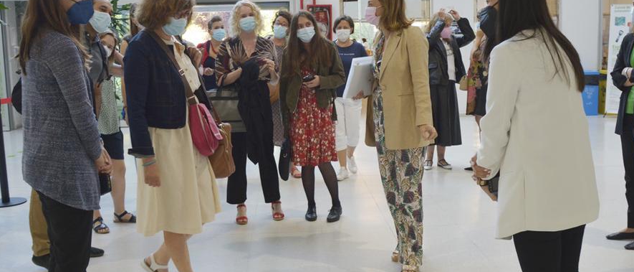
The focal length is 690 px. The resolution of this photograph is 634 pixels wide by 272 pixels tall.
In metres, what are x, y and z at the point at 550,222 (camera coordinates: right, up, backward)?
(0.74, -0.27, -2.14)

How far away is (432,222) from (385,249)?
72 centimetres

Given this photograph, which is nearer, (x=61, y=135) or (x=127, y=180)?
(x=61, y=135)

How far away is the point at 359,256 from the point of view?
4.25 meters

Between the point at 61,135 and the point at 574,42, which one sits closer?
the point at 61,135

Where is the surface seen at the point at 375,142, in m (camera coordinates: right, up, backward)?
(0.34, -0.04, -4.07)

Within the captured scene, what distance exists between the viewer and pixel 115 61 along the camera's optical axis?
495 centimetres

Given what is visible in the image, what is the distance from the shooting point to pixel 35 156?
2.65m

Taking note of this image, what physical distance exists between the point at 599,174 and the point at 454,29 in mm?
2024

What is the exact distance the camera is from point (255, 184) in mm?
6685

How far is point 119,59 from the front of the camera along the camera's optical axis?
4878 millimetres

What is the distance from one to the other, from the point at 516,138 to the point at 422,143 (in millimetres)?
1489

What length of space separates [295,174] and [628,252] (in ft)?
11.7

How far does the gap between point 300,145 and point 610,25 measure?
8.08 meters

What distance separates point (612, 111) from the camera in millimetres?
10782

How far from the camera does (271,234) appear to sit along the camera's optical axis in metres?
4.86

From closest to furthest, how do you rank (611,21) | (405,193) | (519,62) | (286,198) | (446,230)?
(519,62) → (405,193) → (446,230) → (286,198) → (611,21)

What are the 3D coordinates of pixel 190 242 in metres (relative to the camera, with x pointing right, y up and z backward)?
(-0.85, -0.72, -4.72)

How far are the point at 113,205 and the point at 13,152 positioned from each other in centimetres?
415

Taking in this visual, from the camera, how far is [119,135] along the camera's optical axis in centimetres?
508

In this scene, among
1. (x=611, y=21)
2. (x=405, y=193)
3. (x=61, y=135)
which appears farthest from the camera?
(x=611, y=21)

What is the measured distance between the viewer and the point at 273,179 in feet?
17.1

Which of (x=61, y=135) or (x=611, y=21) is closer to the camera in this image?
(x=61, y=135)
